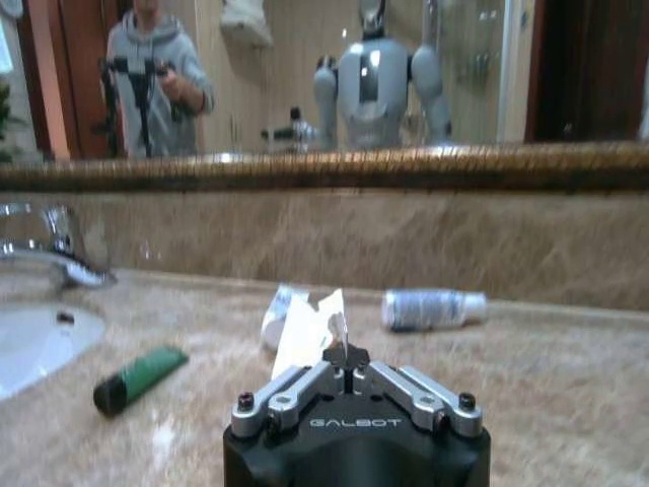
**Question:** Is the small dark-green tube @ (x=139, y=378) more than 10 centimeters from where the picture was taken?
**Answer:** yes

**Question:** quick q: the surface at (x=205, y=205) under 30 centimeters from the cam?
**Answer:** no

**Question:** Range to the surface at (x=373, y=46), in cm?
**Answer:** The camera is 113.5 centimeters from the surface at (x=373, y=46).

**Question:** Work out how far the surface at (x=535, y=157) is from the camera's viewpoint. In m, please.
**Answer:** 0.438 meters.

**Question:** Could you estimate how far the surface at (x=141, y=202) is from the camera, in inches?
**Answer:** 26.7 inches or so.

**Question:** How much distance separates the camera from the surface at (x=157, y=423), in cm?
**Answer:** It's 31.7 centimeters away.

